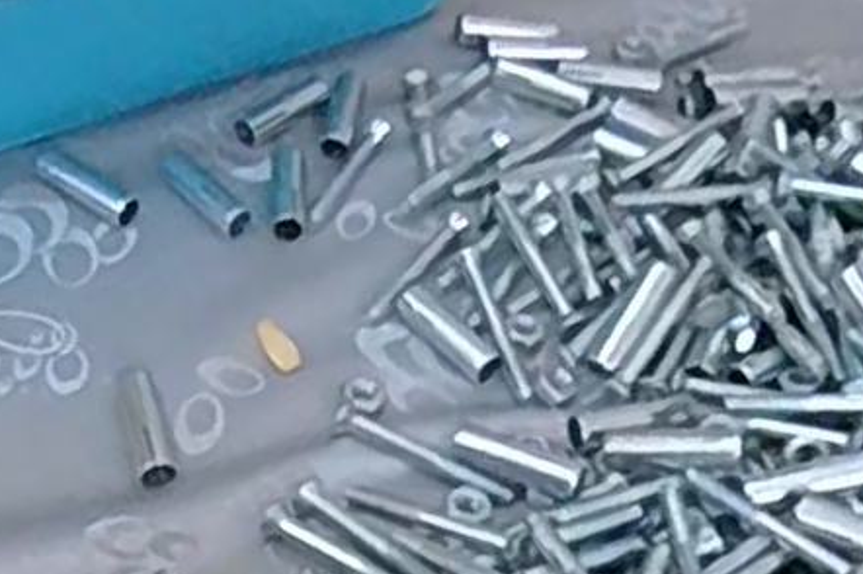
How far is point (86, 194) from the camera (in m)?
0.508
